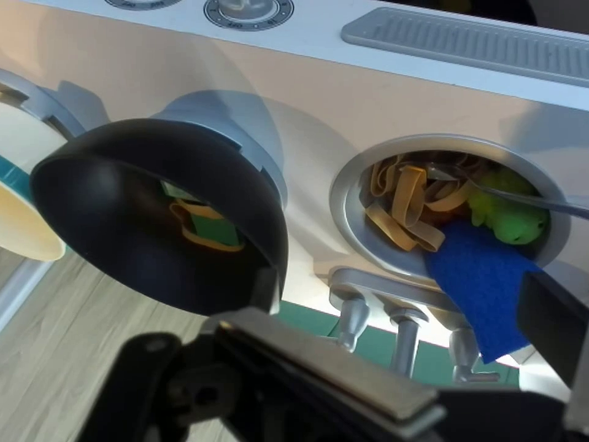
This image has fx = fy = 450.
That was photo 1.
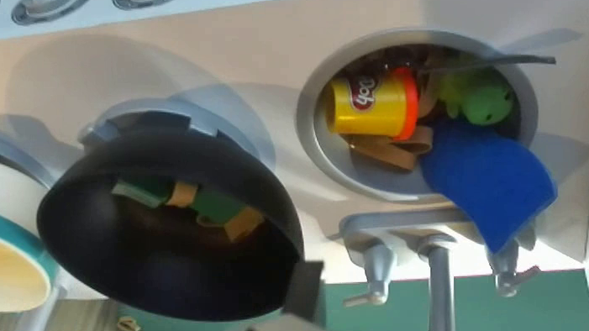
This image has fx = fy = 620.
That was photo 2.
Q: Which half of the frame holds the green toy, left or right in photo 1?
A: right
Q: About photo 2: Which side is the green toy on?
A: right
